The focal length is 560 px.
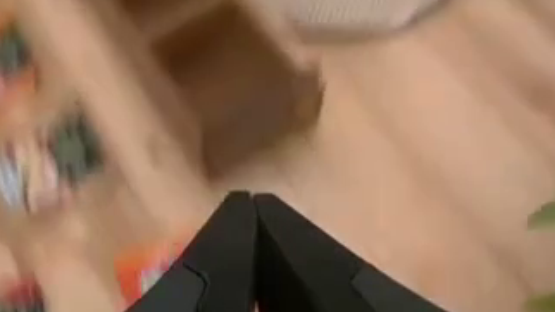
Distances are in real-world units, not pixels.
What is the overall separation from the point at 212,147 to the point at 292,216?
0.660 ft

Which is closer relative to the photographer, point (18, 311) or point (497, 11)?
point (18, 311)

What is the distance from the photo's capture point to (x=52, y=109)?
1.140 ft

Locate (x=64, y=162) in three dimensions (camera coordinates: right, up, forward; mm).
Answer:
(-131, -5, 330)

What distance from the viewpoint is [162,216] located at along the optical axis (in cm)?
32.4

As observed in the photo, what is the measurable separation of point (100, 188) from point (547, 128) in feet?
0.88

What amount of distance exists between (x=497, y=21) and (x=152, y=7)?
22.8 cm

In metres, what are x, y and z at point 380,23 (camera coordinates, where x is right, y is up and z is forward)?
(0.065, 0.087, 0.371)

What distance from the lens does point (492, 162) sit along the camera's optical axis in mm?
345

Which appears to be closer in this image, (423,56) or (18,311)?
(18,311)

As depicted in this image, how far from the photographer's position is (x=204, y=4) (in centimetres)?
32.2

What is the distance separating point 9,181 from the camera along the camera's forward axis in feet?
1.06

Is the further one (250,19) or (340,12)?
(340,12)

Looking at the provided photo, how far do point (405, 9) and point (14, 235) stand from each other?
283 millimetres

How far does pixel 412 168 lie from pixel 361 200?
37 millimetres

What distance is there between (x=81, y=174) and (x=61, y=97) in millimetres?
60

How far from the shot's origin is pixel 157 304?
2.51 inches

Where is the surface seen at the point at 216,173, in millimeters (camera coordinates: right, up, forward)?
(-37, -10, 327)

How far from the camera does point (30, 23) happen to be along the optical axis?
374 millimetres

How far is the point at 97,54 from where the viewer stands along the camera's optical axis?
0.37 m

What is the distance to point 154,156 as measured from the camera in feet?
1.11

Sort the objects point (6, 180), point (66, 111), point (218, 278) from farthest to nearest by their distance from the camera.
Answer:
point (66, 111) → point (6, 180) → point (218, 278)

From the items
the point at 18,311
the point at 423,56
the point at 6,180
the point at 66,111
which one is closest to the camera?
the point at 18,311
